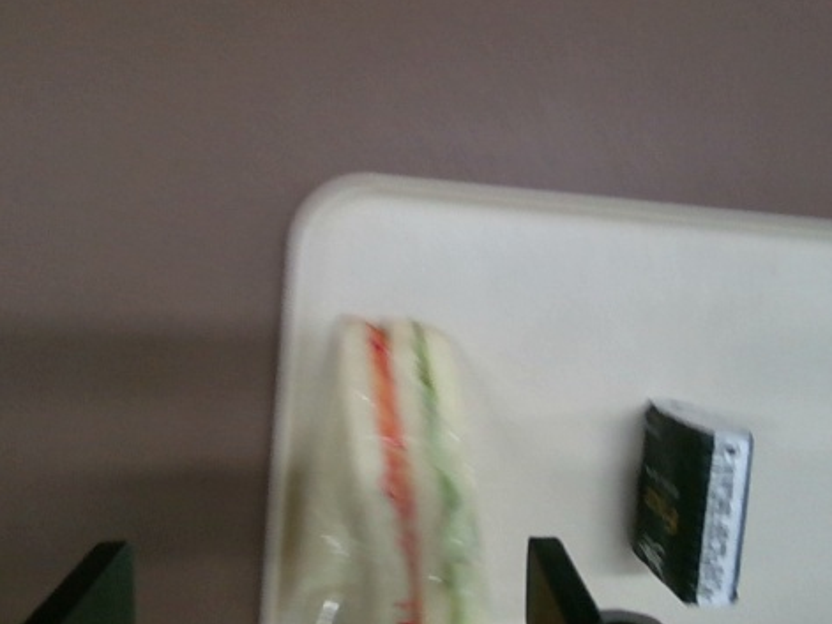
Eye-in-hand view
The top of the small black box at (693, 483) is 65 mm above the table.
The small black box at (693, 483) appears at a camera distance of 268 mm.
